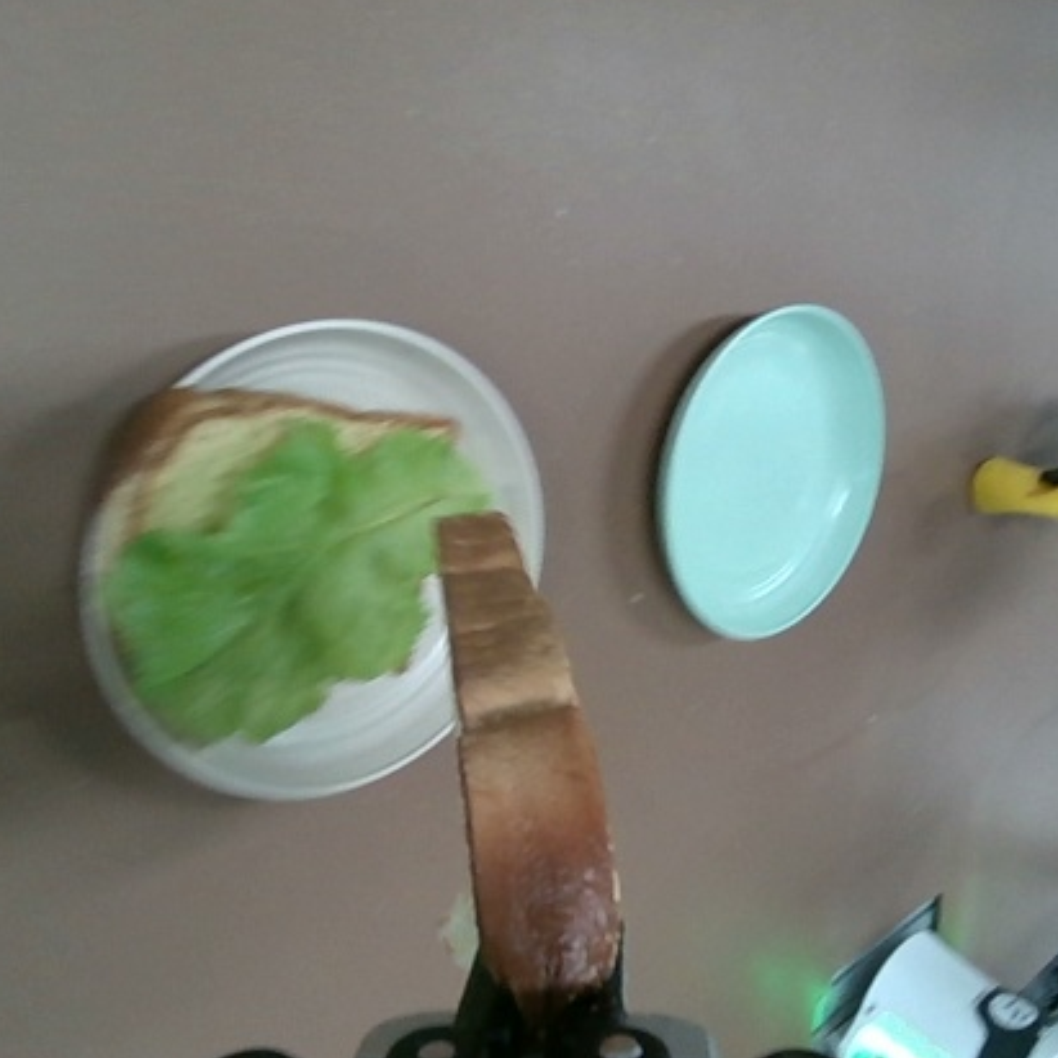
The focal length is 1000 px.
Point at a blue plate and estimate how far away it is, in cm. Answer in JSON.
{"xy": [773, 456], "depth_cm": 62.1}
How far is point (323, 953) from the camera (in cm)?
48.7
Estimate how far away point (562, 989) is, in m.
0.137
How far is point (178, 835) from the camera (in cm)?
41.9
